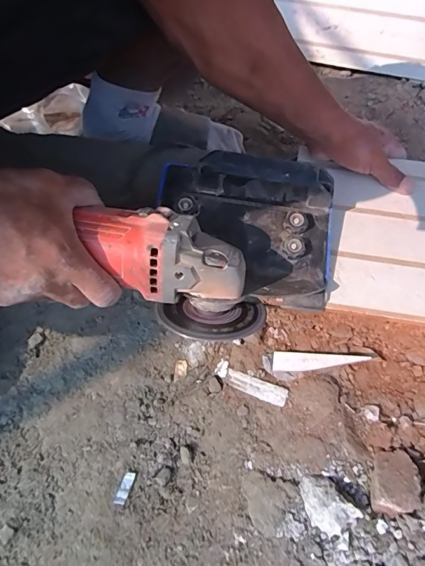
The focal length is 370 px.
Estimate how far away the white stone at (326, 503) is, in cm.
35.3
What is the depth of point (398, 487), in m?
0.357
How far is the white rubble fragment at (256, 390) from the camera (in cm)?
42.8
